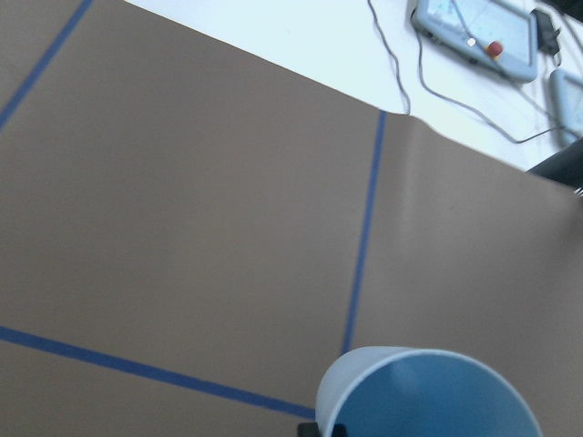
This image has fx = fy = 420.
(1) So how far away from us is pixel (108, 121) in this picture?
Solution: 451 mm
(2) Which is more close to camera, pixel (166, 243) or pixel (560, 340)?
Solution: pixel (166, 243)
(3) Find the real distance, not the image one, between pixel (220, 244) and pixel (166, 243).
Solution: 55 mm
